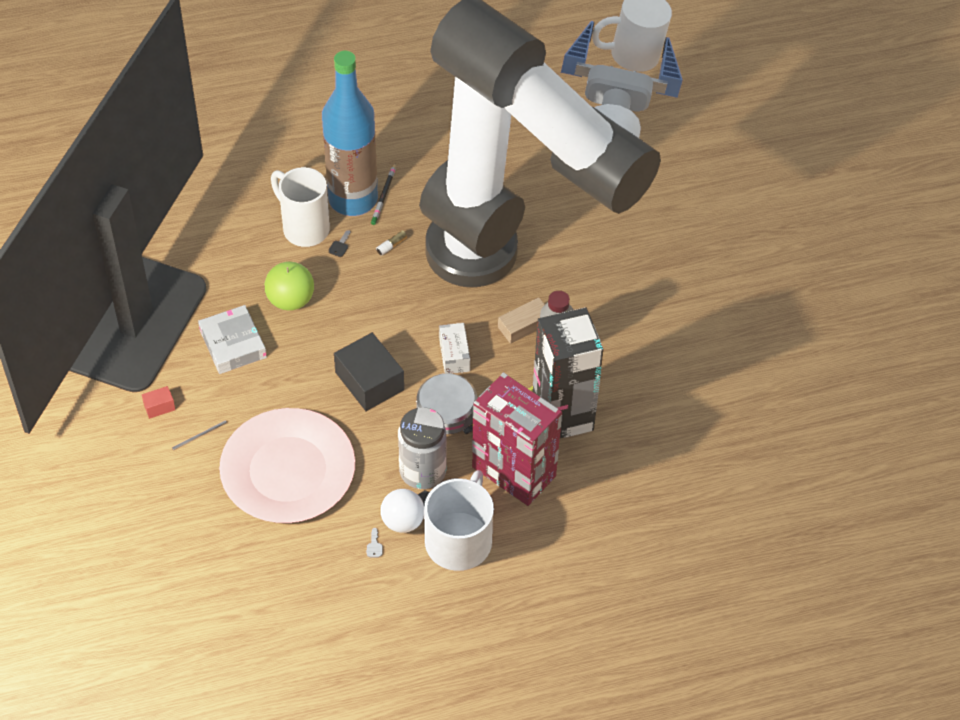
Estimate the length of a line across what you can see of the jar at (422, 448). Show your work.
True span ≈ 6.1 cm
Edge pixels: (399, 448), (445, 448)
Apparent span = 445 - 399 = 46 px
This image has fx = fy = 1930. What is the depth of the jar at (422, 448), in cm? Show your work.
Distance from the camera = focal length · true span / apparent span = 1930 · 6.1 / 46 = 255.9 cm
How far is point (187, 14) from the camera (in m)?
3.160
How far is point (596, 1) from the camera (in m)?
3.192
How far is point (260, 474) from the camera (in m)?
2.652
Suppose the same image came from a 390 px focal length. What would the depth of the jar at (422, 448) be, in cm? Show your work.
Distance from the camera = focal length · true span / apparent span = 390 · 6.1 / 46 = 51.7 cm
